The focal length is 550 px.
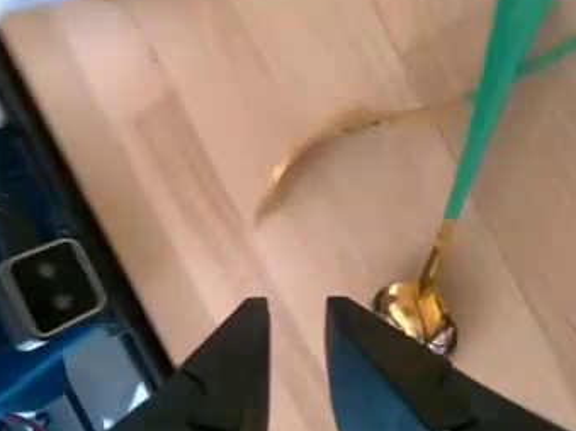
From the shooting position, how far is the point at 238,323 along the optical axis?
8.7 cm

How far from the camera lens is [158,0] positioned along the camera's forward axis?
0.227 m

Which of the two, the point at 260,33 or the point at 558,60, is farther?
the point at 260,33

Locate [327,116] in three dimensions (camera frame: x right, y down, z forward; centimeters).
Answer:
(1.4, -3.6, 20.4)

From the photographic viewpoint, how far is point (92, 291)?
282 millimetres

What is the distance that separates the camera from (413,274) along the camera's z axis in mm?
206

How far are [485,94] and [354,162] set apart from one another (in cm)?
5.0

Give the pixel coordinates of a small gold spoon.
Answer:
(456, 190)

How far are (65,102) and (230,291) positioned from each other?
12.9 centimetres

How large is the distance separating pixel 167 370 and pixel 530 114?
223 mm

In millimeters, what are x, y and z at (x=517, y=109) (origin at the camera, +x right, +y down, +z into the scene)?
(69, -32, 171)

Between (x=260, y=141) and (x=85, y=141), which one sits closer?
(x=260, y=141)

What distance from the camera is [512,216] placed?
182 millimetres

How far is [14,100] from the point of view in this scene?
291 millimetres

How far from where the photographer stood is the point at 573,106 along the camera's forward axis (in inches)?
6.43

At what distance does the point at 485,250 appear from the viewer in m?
0.190

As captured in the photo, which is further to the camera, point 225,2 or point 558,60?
point 225,2

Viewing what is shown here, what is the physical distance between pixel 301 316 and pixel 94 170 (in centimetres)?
13.2
